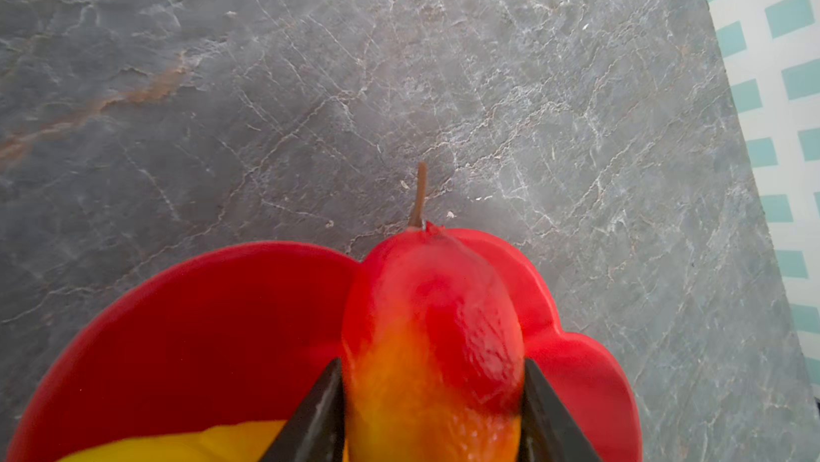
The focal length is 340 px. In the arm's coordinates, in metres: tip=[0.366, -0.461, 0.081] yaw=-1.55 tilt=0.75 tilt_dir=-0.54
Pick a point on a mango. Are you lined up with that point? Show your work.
Mango: at (429, 309)
Spot straight below the gripper: (422, 384)
Gap right in the image ~ -0.010 m (measured parallel to the ground, though from here the point appears right of the landing spot)
Gap up in the image ~ 0.023 m
Image right, in the arm's axes = (cos(yaw), sin(yaw)) = (cos(-1.55), sin(-1.55)) = (0.021, -1.000)
Image up, in the arm's axes = (-sin(yaw), cos(yaw)) = (1.000, 0.021)
Move = gap right * image right + gap up * image up = -0.010 * (0.021, -1.000) + 0.023 * (1.000, 0.021) = (0.023, 0.010) m
New position = tip + move = (0.366, -0.461) + (0.023, 0.010) = (0.389, -0.451) m
Distance to move = sqrt(0.023**2 + 0.010**2) = 0.025 m
Lined up (within 0.02 m)? 0.025 >= 0.02, so no
